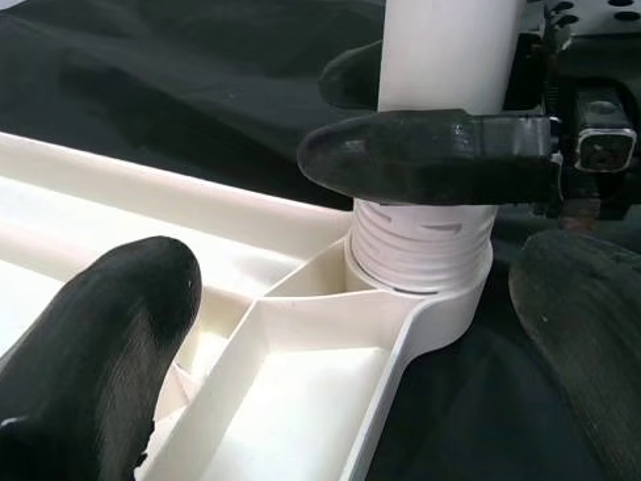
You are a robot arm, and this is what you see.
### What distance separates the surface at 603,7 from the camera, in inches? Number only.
5.5

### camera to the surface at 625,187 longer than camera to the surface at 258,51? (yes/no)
No

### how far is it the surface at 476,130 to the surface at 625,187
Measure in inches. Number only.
1.7

